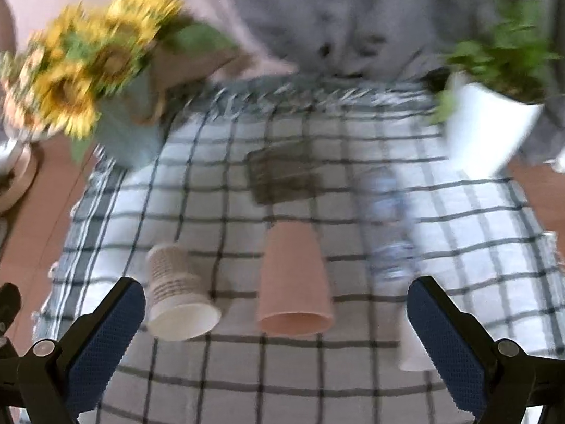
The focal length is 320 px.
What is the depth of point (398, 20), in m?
0.398
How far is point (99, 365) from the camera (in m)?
0.071
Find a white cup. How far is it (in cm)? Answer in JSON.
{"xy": [182, 312], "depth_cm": 28.3}
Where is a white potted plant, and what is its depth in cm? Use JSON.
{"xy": [492, 100], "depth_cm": 31.9}
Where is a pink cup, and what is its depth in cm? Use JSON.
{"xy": [295, 291], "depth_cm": 27.7}
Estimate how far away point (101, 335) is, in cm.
7.5
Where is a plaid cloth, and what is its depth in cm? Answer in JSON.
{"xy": [234, 416], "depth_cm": 25.6}
